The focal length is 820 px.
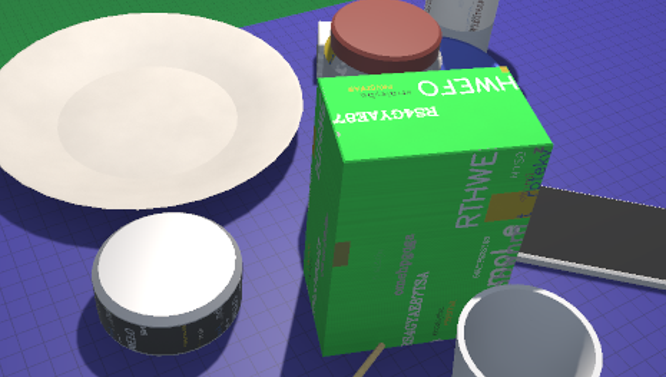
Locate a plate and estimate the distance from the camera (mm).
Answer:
(141, 111), 618 mm

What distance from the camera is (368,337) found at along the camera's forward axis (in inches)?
18.68

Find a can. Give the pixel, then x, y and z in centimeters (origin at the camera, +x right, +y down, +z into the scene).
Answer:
[168,283], at (-9.2, 5.3, 46.5)

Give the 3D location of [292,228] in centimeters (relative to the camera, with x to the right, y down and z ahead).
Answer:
(-2.7, 2.6, 54.9)

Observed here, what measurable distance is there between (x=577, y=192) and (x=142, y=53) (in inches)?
14.06

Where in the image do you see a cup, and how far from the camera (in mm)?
(524,363), 428 mm

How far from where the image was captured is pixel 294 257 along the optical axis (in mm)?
531

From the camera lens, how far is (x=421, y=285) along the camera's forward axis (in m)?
0.45

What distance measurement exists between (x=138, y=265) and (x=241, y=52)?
9.63 inches

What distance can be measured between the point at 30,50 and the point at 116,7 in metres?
1.35

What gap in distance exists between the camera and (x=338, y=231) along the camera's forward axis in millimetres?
405

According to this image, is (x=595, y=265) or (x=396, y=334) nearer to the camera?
(x=396, y=334)

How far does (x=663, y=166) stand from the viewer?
0.62m

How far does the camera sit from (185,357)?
473 mm

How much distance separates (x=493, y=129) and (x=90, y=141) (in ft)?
1.04

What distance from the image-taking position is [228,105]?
630mm

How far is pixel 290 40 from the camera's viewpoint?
27.78 inches

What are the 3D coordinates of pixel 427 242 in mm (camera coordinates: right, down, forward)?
(49, 28, 425)
